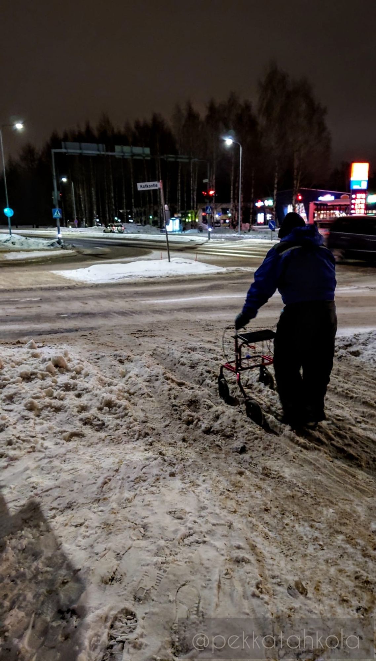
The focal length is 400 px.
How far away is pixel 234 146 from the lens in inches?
1831

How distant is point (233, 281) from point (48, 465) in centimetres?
1078

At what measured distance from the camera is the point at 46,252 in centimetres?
2650

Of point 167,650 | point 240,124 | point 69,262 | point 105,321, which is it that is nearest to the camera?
point 167,650

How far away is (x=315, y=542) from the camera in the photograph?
102 inches

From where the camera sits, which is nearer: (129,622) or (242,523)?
(129,622)

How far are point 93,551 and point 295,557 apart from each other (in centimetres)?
124

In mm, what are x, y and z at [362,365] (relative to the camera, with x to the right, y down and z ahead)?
(2366, 476, 5449)

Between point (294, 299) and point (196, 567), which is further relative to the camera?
point (294, 299)

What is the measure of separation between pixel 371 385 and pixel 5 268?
17.7 meters

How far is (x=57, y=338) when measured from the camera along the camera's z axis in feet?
23.6

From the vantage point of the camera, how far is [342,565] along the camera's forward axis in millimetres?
2410

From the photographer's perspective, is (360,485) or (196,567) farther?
(360,485)

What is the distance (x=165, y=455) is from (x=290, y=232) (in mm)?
2343

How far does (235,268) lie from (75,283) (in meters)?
6.43

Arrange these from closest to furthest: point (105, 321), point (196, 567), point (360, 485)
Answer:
point (196, 567), point (360, 485), point (105, 321)

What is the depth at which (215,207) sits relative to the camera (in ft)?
206

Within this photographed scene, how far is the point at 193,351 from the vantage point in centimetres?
612

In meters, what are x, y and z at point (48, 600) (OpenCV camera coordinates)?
(-0.75, 1.45, 2.16)

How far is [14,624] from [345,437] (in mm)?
2992

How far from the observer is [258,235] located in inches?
1678

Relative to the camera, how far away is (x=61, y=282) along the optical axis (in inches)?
535

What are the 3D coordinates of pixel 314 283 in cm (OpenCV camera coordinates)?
(112, -42, 356)
